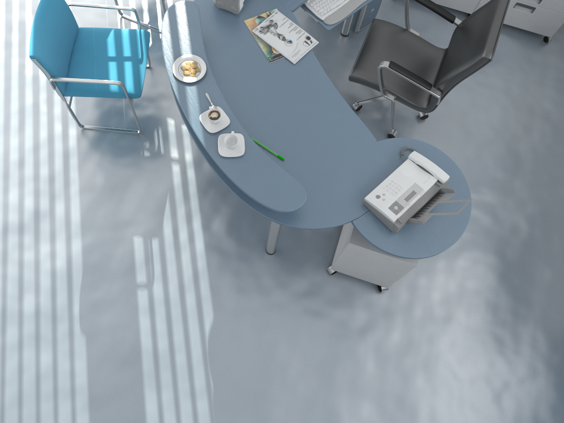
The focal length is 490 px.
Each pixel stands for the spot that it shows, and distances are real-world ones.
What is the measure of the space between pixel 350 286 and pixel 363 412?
699mm

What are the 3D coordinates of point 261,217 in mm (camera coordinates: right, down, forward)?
(-125, 39, 3042)

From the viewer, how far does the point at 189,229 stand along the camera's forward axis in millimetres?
2980

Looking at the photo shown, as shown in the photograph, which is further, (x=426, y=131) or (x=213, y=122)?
(x=426, y=131)

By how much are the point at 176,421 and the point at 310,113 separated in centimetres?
176

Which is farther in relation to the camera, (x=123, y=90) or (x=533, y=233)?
(x=533, y=233)

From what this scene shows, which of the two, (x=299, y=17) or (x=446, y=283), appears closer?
(x=446, y=283)

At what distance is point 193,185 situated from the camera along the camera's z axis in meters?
3.08

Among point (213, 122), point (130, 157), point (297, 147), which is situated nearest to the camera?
point (213, 122)

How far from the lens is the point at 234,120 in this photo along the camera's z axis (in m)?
2.24

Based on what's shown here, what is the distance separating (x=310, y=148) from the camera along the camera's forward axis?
2.38m

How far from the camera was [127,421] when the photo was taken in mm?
2586

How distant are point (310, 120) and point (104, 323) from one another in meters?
1.61

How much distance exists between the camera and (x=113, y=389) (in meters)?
2.63

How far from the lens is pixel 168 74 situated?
2300 millimetres

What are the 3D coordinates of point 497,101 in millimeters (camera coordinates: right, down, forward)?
(1540, -785, 3488)

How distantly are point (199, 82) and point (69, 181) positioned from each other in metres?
1.25

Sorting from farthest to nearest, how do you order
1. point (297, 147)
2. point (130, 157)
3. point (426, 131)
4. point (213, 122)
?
point (426, 131)
point (130, 157)
point (297, 147)
point (213, 122)

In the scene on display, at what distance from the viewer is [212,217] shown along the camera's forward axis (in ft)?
9.90

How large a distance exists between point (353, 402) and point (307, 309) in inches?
22.4

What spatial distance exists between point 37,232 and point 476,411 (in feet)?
8.96

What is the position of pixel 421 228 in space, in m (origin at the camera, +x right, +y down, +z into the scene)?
(0.65, 0.08, 2.28)

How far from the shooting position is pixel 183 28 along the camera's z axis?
2.40 m
